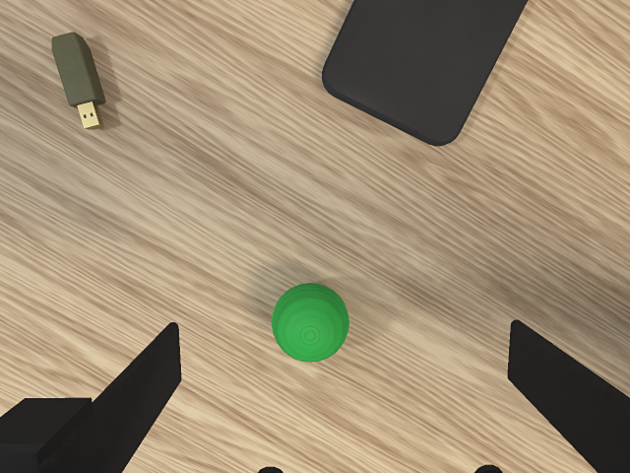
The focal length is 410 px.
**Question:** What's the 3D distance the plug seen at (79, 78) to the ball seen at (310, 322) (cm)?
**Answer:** 16.5

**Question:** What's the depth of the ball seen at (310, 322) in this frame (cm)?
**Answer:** 19.2

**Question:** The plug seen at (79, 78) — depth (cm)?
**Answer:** 20.4

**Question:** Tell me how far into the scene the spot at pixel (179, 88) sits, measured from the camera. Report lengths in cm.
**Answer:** 21.6

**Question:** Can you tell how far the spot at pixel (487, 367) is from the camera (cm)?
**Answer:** 23.6

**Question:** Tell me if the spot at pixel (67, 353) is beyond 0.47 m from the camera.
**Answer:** No.

